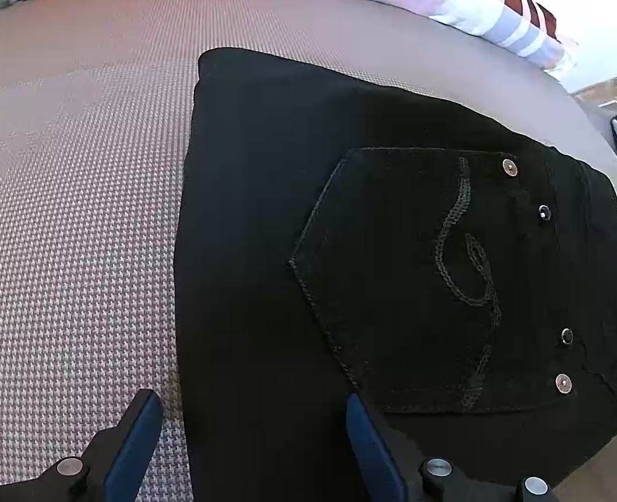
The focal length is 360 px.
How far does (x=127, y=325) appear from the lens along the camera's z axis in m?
0.12

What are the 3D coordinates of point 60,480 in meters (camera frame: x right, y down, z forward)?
(-0.051, 0.047, 0.049)

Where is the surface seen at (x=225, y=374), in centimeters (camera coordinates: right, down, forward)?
(-2.7, 4.1, 11.2)

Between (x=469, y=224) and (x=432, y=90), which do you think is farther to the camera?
(x=432, y=90)

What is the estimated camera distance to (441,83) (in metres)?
0.30

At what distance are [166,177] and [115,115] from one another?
0.218 feet

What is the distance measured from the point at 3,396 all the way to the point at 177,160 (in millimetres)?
143

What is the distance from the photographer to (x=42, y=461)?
0.09 metres

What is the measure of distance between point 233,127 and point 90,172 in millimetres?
79

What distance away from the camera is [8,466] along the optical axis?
8.1 cm

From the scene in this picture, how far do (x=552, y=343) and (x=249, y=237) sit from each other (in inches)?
6.16

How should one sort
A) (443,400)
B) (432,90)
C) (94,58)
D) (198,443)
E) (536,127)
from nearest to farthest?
(198,443), (443,400), (94,58), (432,90), (536,127)

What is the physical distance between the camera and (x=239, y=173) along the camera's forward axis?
0.15 metres

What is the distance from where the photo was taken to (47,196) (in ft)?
0.48

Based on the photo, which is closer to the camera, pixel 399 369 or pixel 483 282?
pixel 399 369

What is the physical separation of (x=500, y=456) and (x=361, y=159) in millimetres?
146

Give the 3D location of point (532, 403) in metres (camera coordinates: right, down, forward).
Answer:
(0.108, 0.065, 0.132)

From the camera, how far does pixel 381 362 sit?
12.6 cm

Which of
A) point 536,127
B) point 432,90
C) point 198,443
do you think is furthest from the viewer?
point 536,127

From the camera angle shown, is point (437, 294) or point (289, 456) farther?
point (437, 294)

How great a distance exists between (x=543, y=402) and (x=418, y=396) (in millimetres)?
76

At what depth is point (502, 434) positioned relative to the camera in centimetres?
12.4

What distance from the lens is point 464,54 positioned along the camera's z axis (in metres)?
0.39
